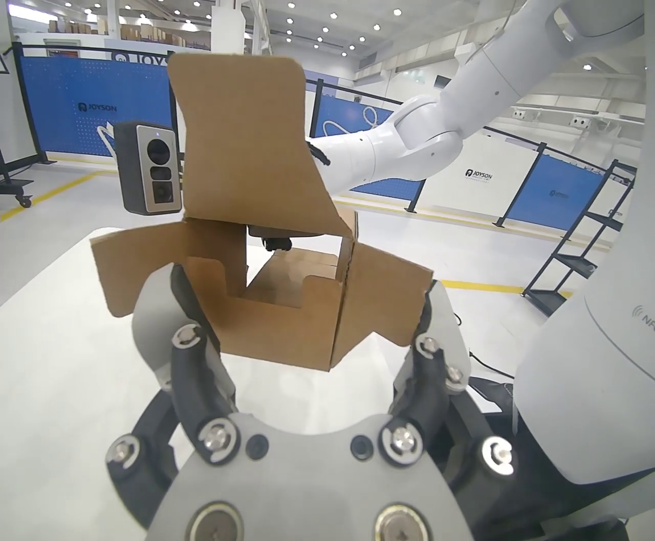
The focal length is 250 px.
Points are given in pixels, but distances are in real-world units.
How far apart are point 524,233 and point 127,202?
446.3cm

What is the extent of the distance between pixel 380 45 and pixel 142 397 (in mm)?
7292

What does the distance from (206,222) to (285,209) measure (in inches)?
2.10

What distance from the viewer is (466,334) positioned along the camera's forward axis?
1.44m

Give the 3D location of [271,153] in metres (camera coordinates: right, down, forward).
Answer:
(-0.013, -0.037, 0.075)

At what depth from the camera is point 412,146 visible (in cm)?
36.8

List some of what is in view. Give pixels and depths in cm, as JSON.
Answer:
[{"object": "carton", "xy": [287, 323], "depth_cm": 12.6}]

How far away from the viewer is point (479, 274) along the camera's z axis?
2.12 metres

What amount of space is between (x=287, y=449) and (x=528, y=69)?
468 millimetres

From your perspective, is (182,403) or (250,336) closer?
(182,403)

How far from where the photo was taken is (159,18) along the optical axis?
3.74 meters

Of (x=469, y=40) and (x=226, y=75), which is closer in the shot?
(x=226, y=75)

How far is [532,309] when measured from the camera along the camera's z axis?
179.2 cm

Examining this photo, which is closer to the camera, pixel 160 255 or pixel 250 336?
pixel 160 255

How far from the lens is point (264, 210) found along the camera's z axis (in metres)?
0.09

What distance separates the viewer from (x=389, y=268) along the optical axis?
3.93 inches

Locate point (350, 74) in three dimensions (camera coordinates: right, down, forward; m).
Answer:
(0.885, -4.676, 5.519)

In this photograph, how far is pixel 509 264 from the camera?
2392 millimetres
